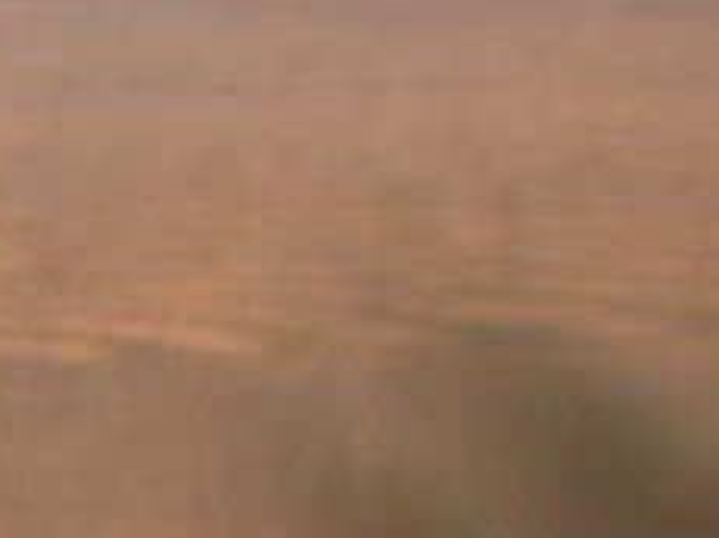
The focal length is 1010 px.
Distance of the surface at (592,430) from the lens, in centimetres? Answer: 35.8 centimetres.
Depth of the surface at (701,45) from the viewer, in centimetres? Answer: 48.8 centimetres.
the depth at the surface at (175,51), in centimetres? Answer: 51.3 centimetres.
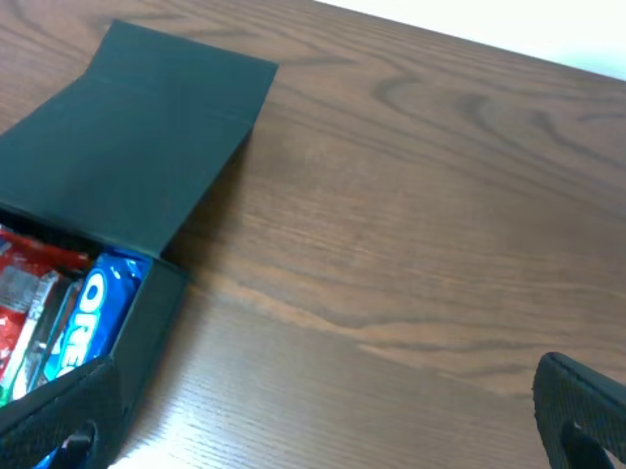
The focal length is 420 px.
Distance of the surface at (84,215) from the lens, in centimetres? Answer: 34.5 centimetres.
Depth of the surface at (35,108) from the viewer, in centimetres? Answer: 45.9 centimetres.
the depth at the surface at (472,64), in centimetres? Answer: 45.3 centimetres.
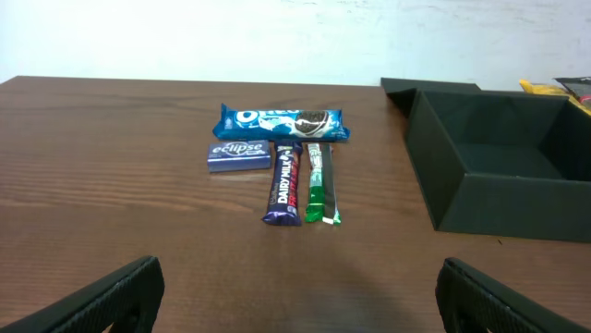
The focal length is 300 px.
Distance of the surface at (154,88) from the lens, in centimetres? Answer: 58.2 centimetres.
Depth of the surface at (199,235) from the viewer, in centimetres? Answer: 30.5 centimetres.
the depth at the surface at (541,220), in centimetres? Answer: 29.1 centimetres.
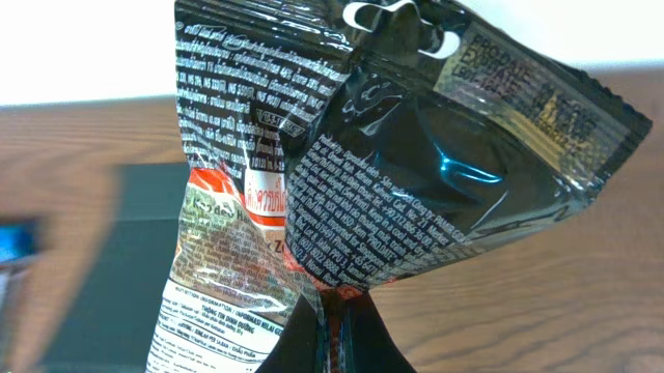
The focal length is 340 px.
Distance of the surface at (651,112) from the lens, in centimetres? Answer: 41.7 centimetres.
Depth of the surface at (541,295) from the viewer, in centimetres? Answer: 38.1 centimetres.
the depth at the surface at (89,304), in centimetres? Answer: 37.9 centimetres.
